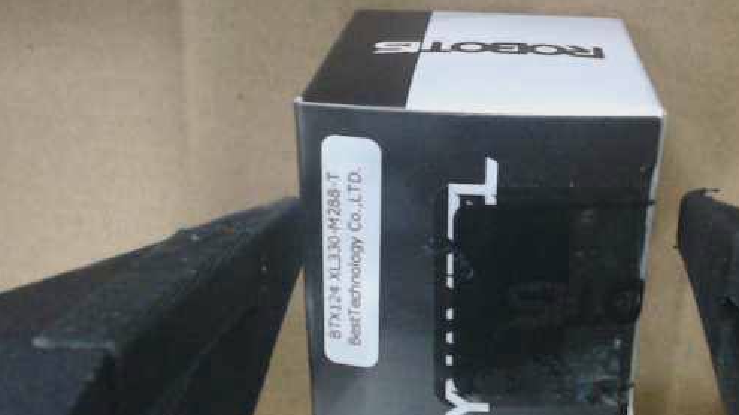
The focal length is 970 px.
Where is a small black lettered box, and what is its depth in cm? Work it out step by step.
Pixel: (481, 150)
Edges: (306, 241), (645, 249)
Apparent span = √((645 − 306)² + (249 − 241)²) = 339 px
Physical span ≈ 4.6 cm
Distance = focal length × physical span / apparent span = 970 × 4.6 / 339 = 13.2 cm
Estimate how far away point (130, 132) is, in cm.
18.5
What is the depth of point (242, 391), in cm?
12.9
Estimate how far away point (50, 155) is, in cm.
18.7
